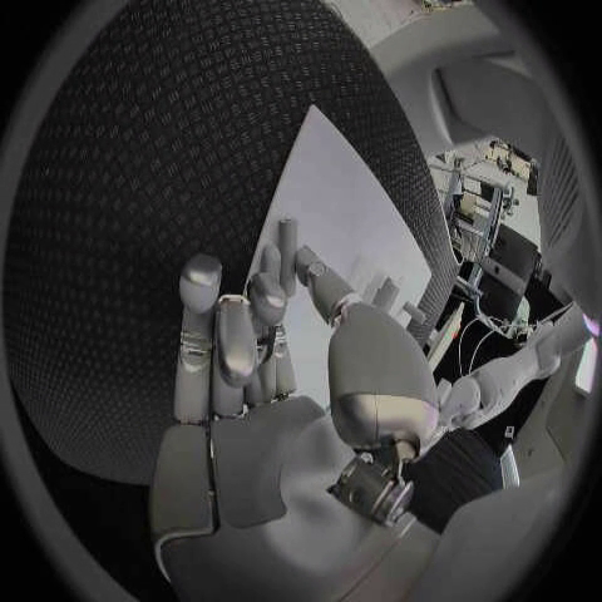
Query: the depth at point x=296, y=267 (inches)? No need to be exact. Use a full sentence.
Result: The estimated depth of point x=296, y=267 from the camera is 5 in.
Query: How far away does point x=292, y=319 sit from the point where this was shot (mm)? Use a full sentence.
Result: The camera sees point x=292, y=319 at a depth of 170 mm.
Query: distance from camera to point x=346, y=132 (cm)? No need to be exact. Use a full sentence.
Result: The range from the camera to point x=346, y=132 is 12 cm.
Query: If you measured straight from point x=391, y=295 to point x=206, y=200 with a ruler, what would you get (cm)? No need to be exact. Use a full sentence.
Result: Taking depth into account, point x=391, y=295 and point x=206, y=200 are 20 cm apart.
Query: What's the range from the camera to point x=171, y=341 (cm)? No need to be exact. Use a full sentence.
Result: From where the picture was taken, point x=171, y=341 is about 12 cm away.
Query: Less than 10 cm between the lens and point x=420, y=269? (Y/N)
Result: N
